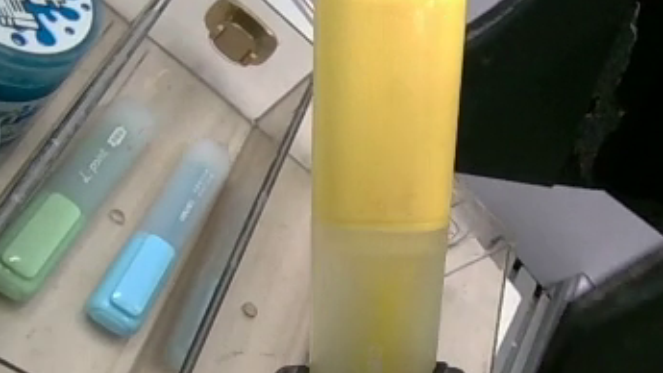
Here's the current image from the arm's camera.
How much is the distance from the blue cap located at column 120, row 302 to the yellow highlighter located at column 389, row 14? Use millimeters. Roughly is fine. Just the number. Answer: 234
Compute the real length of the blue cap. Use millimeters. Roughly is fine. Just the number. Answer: 46
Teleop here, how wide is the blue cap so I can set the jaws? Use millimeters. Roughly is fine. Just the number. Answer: 23
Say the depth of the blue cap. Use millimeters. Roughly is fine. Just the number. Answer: 312
